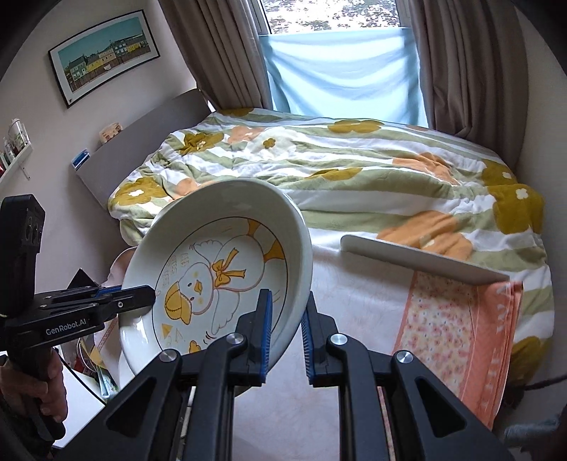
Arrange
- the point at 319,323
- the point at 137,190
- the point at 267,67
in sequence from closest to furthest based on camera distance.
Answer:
1. the point at 319,323
2. the point at 137,190
3. the point at 267,67

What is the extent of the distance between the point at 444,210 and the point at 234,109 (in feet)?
4.819

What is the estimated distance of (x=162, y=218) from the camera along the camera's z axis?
184mm

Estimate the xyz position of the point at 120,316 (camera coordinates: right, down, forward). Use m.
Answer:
(-0.142, 0.065, 0.140)

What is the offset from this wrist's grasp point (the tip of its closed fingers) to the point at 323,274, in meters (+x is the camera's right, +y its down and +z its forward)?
(0.051, 0.008, 0.163)

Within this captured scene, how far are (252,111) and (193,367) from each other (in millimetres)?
1547

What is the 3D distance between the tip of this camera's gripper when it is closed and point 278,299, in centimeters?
0.5

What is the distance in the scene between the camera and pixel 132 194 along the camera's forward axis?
2.659 ft

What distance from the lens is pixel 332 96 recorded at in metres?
1.138

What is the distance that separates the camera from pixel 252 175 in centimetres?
86.3

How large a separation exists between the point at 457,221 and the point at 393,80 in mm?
985

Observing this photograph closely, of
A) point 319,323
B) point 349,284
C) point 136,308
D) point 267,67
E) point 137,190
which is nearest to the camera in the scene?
point 319,323

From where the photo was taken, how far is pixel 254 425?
0.182m

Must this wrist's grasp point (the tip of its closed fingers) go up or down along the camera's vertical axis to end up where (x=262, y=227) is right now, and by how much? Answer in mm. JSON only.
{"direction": "up", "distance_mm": 47}

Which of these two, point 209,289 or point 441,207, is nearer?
point 209,289

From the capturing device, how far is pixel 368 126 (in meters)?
0.856

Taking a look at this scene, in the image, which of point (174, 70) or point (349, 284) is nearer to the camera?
point (349, 284)

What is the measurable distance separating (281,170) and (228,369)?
0.804 meters

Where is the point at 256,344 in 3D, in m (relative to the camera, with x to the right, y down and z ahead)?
(-0.011, 0.039, 0.076)

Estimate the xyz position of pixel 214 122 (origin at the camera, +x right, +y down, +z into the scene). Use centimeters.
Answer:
(-46.7, -79.2, 123.8)

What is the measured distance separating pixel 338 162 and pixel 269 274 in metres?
0.712

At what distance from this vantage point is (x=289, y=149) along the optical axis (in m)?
0.899

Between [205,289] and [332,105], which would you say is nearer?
[205,289]

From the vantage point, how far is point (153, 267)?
18.1 centimetres

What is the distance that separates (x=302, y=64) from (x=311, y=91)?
209 millimetres

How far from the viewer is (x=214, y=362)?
64 mm

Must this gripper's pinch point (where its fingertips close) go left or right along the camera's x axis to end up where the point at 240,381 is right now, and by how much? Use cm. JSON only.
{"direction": "left", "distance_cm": 1.7}
